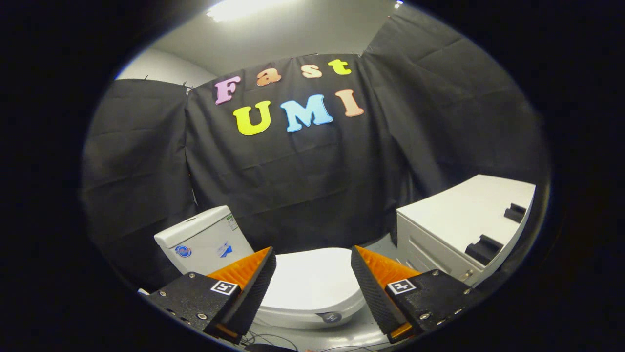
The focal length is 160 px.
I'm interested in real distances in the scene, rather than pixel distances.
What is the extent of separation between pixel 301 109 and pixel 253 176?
67.4 cm

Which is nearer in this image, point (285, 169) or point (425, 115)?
point (425, 115)

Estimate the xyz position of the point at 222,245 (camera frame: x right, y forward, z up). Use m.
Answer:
(-0.320, 0.434, -0.243)

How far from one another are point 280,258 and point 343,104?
1.228 meters

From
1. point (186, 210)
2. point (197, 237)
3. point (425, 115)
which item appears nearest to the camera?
point (197, 237)

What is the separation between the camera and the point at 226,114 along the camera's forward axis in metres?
1.096

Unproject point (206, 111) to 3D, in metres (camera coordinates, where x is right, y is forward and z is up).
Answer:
(-1.016, 1.071, 0.753)

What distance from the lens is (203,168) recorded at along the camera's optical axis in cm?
104.0

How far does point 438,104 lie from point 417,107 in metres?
0.181

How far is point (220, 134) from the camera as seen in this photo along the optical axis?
107.6cm

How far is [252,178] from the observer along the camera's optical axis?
1099mm

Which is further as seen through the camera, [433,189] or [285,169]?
[285,169]

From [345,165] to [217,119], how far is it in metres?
1.171

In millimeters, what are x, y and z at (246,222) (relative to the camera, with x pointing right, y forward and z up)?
(-538, 1102, -351)

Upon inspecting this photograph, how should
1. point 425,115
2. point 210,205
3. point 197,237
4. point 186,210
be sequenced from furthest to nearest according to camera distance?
point 210,205 > point 186,210 > point 425,115 > point 197,237

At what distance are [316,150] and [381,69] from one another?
97.4cm

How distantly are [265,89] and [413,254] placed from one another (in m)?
1.577

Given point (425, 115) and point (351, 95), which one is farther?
point (351, 95)

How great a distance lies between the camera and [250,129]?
110.2 centimetres

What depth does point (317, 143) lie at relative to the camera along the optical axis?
3.575ft

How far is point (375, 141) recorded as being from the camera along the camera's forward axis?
109.9 cm

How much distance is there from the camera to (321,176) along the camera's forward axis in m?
1.095

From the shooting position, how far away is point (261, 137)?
110.0cm
